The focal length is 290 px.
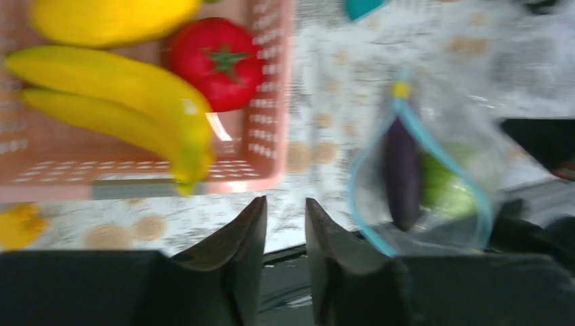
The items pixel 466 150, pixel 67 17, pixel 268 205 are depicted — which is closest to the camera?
pixel 67 17

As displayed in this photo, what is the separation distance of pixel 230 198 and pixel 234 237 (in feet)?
0.80

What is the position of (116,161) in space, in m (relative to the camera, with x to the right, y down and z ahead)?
(-0.153, -0.004, 0.257)

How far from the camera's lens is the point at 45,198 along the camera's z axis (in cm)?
19.1

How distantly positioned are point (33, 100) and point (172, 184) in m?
0.13

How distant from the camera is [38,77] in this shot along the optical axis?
0.693 feet

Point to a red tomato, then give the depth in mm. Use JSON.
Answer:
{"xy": [215, 62], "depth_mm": 230}

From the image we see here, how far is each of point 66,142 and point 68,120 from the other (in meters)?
0.03

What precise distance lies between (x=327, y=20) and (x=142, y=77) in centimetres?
21.5

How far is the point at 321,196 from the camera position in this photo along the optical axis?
0.38 metres

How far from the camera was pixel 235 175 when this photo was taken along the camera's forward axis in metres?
0.25

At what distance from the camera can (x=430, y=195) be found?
0.39 metres

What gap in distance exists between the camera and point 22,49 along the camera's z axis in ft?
0.68

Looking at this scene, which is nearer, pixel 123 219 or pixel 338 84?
pixel 123 219

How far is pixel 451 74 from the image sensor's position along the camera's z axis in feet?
1.38

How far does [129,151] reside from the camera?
0.904 ft

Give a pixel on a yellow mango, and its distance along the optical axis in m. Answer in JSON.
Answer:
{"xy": [108, 17], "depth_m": 0.203}

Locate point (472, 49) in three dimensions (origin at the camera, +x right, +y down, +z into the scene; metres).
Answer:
(0.272, -0.171, 0.426)

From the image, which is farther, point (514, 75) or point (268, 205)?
point (514, 75)
